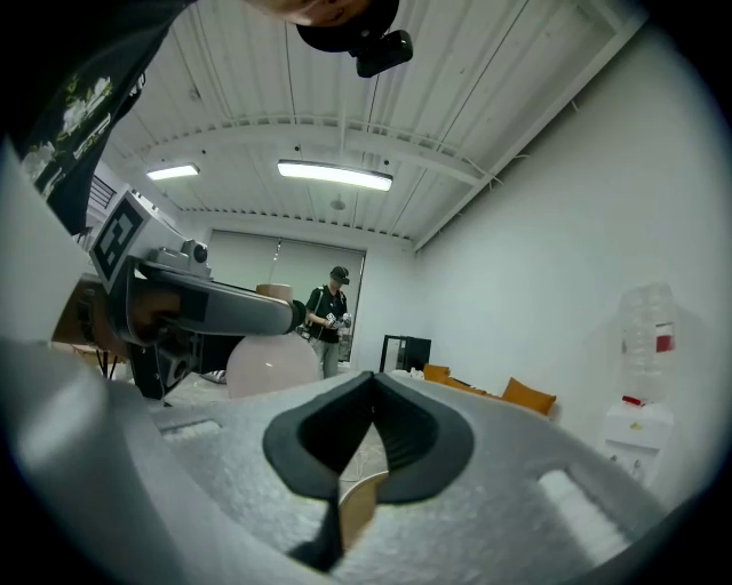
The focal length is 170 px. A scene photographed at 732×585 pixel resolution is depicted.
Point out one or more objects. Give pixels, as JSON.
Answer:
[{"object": "pink container", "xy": [272, 366]}]

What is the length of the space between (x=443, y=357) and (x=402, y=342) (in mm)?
635

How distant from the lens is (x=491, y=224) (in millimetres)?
1597

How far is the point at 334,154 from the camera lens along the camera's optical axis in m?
1.725

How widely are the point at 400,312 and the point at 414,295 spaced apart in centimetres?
45.6

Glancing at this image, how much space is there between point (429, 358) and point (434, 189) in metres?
2.468

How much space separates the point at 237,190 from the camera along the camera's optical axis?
238.4 centimetres

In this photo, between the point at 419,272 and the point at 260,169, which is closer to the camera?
the point at 260,169

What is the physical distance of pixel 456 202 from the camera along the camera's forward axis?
1981 millimetres

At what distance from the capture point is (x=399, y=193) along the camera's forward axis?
89.42 inches

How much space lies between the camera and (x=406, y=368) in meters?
2.422

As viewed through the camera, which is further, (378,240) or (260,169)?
(378,240)

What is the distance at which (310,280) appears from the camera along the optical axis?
3.385 metres

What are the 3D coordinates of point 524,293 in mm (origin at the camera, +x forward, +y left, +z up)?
(1143, -1309, -9)

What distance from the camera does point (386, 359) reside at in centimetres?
242.7

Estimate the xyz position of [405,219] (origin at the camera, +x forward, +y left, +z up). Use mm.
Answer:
(2854, -675, 1263)

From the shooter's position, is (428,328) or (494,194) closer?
(494,194)

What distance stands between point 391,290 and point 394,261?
615 millimetres
